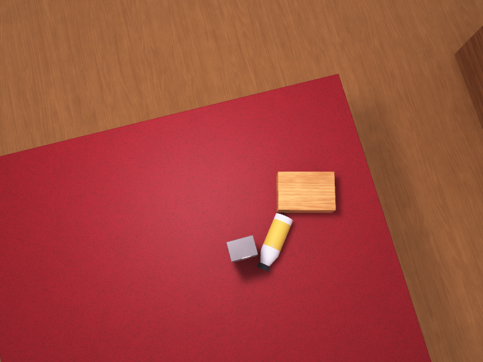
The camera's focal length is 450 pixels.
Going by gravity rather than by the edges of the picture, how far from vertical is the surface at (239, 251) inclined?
about 90°
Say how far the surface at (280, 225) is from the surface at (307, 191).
about 11 cm
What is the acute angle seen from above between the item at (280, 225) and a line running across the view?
about 67°
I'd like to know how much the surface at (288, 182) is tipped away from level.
about 0°
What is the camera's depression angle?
about 79°
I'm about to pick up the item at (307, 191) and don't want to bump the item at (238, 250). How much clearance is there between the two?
about 9 cm
